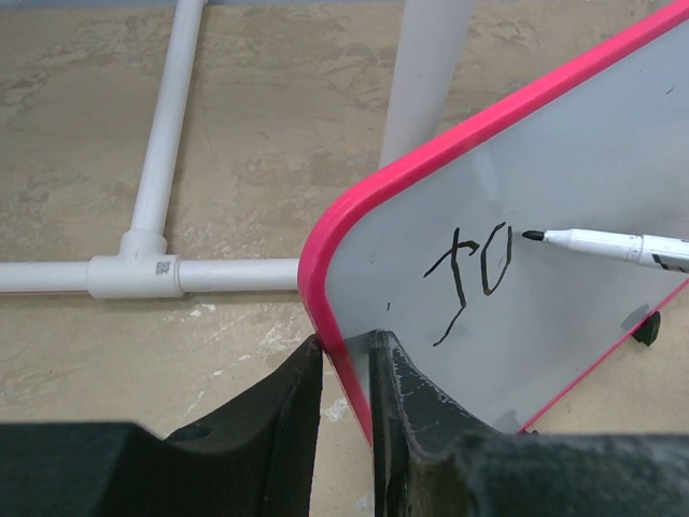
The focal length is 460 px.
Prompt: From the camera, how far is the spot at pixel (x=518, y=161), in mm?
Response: Around 138 mm.

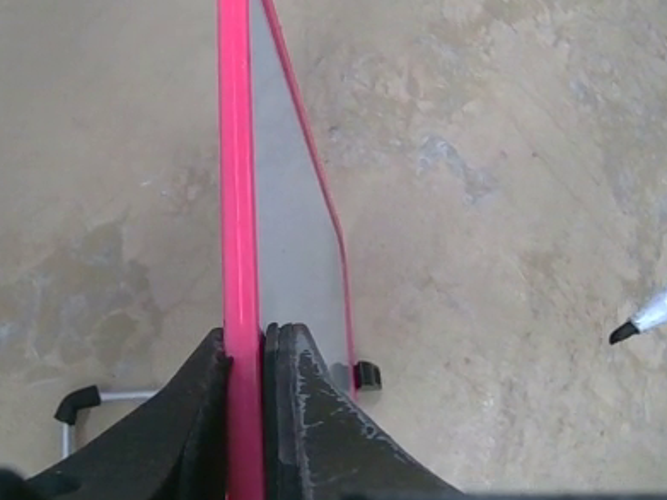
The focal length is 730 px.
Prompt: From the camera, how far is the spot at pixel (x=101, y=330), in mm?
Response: Around 398 mm.

